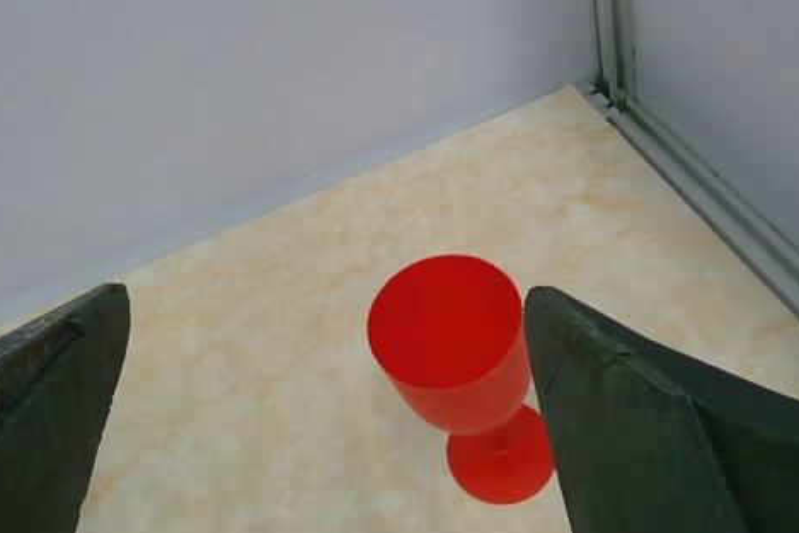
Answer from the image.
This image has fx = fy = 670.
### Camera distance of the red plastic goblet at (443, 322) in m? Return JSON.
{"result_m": 0.389}

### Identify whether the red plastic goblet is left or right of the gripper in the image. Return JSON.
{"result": "right"}

